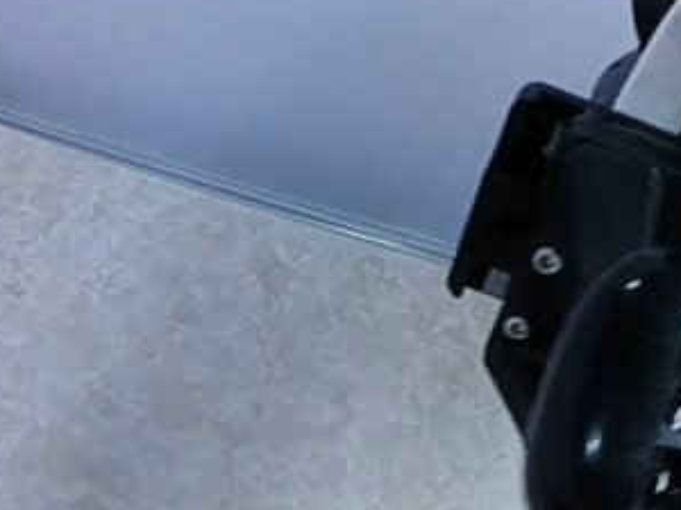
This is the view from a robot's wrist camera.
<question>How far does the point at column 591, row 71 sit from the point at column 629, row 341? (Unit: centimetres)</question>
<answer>54</answer>
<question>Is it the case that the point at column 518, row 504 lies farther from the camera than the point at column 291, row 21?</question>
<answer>No.</answer>
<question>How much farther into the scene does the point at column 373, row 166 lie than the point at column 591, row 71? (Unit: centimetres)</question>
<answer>12</answer>
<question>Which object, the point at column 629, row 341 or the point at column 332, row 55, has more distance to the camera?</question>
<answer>point at column 332, row 55</answer>
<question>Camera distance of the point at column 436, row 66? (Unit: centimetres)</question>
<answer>65</answer>
